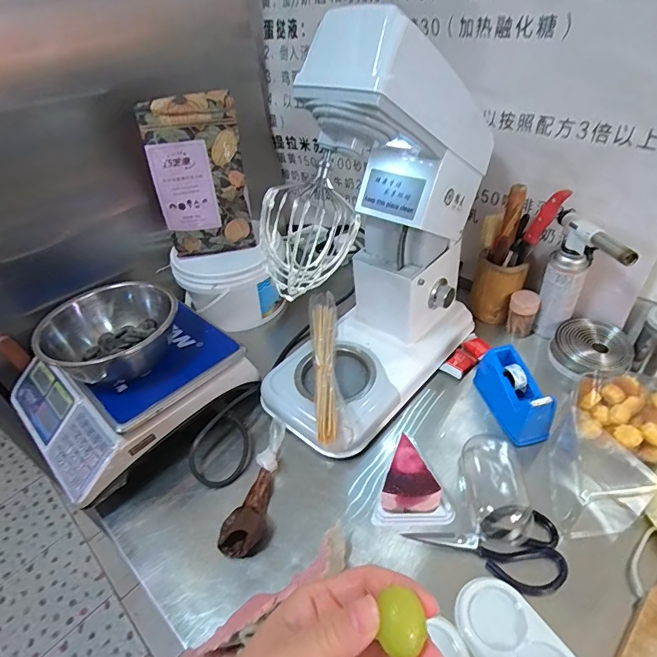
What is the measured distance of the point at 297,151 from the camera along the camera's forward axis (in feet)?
3.40

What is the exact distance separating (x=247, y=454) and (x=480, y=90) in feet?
2.33

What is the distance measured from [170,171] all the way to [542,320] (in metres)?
0.73

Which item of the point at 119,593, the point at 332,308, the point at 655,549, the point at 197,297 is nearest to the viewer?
the point at 655,549

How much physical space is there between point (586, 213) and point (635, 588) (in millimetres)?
539

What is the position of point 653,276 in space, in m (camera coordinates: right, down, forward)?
(0.520, -0.082, 0.674)

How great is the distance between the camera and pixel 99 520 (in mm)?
617

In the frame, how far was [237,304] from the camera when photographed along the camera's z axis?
2.812 feet

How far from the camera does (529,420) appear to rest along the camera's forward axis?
0.60 meters

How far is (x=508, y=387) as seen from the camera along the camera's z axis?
654 millimetres

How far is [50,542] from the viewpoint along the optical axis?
53.63 inches

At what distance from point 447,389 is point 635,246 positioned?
368 mm

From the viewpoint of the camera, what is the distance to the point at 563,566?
506 mm

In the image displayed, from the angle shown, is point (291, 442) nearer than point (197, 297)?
Yes

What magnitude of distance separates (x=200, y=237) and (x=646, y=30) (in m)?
0.75

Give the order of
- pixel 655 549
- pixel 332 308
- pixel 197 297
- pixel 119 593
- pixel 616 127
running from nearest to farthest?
pixel 655 549, pixel 616 127, pixel 332 308, pixel 197 297, pixel 119 593

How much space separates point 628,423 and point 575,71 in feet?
1.68

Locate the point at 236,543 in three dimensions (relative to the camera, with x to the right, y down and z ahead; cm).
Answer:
(-12.2, 28.6, 56.1)

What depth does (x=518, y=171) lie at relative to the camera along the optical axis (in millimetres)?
746

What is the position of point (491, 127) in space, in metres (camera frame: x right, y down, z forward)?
(0.279, -0.344, 0.721)

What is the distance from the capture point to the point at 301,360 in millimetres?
754

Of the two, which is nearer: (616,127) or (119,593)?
(616,127)

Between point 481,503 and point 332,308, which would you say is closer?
point 481,503
